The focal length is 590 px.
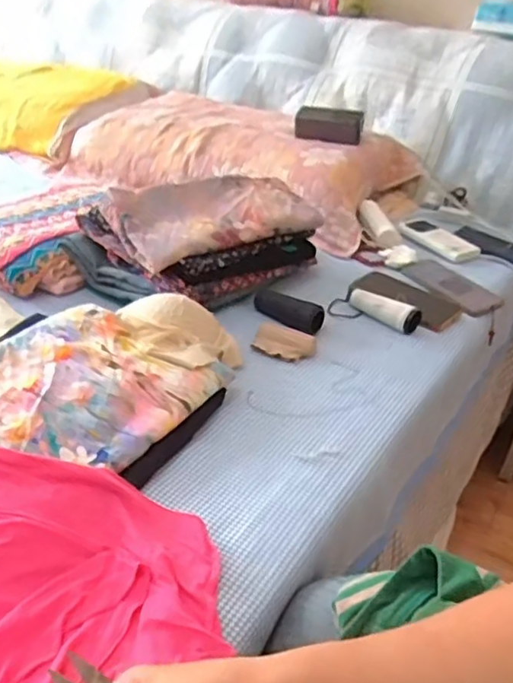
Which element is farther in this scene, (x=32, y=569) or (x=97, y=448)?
(x=97, y=448)

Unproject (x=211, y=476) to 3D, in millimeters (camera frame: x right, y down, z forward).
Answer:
(-46, 138, 582)

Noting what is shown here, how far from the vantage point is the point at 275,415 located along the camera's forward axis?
2.202ft

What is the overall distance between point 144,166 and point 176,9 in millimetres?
623

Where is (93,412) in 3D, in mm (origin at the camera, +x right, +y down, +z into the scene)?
(-161, 72, 575)

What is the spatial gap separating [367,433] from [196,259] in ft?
1.061

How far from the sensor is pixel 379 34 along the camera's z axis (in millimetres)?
1367

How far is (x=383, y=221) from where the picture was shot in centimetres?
113.4

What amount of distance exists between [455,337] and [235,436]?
426 millimetres

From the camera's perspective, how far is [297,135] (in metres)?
1.225

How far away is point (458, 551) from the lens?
3.721 feet

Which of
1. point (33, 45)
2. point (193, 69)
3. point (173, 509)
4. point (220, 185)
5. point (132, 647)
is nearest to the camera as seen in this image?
point (132, 647)

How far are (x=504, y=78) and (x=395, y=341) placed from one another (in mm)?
695

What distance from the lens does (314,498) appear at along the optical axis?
581 millimetres

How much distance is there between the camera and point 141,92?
1485 millimetres

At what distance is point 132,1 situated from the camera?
1658 millimetres

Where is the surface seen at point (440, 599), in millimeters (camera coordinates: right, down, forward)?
(141, 199, 437)

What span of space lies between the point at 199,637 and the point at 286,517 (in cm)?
17.2

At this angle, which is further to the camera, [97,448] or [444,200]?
[444,200]

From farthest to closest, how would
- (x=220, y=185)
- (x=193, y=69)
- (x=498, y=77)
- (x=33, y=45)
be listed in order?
(x=33, y=45)
(x=193, y=69)
(x=498, y=77)
(x=220, y=185)

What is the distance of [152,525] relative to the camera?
1.661ft

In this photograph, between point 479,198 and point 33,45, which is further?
point 33,45

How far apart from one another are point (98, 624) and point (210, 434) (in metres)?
0.246
